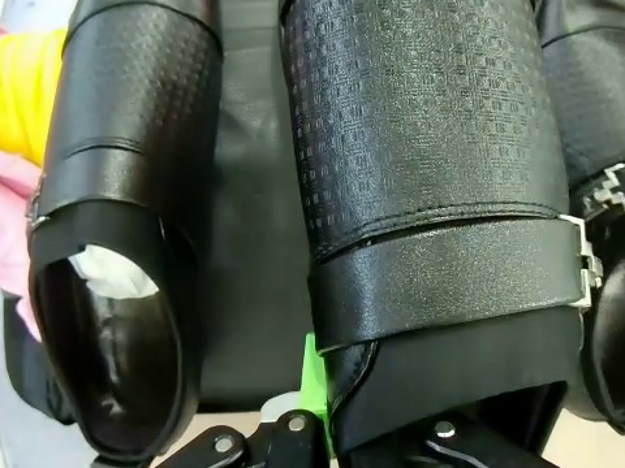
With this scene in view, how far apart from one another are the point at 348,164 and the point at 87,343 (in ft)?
0.590

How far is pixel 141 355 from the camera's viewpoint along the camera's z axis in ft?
0.749

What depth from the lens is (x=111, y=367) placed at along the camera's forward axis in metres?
0.226

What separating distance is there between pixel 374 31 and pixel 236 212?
16.8 centimetres

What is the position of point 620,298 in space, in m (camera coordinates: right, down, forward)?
(0.168, 0.036, 0.218)

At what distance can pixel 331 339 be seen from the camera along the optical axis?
105 mm

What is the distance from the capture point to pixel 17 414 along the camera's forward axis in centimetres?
122.2

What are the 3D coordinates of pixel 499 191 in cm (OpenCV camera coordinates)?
(3.9, -0.9, 9.3)

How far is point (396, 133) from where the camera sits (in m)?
0.098

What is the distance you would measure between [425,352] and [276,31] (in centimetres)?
19.8

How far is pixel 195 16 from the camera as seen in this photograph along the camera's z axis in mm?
196

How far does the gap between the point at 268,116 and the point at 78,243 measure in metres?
0.126

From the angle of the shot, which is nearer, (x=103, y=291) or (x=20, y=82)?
(x=103, y=291)

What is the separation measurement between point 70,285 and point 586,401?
25.8 cm

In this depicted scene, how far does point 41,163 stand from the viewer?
0.548m

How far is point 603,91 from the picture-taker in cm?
19.3

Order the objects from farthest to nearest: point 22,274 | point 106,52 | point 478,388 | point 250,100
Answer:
1. point 22,274
2. point 250,100
3. point 106,52
4. point 478,388

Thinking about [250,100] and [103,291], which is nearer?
[103,291]

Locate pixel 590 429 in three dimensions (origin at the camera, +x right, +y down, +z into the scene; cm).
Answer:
(24.2, 17.3, 33.9)

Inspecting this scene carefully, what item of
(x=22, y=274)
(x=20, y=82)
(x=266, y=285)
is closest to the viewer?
(x=266, y=285)

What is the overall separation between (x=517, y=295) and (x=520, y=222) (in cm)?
1.5

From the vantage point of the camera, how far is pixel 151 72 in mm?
180

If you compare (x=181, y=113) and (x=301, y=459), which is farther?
(x=181, y=113)
